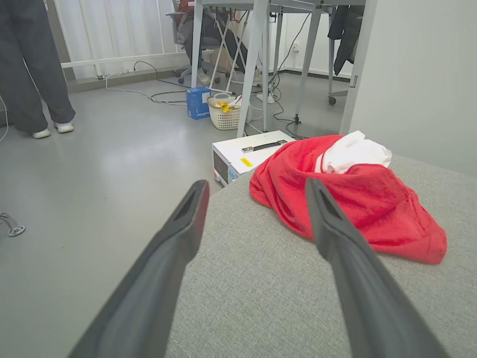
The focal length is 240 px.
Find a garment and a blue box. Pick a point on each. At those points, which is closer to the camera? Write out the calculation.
Garment: pixel (8, 23), depth: about 102.4 cm
Blue box: pixel (198, 93), depth: about 151.1 cm
Compare the depths: 102.4 < 151.1
Closer: garment
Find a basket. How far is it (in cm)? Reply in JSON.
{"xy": [224, 120], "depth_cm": 138.5}
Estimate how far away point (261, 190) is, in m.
0.335
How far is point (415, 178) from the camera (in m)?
0.381
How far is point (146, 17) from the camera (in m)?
2.375
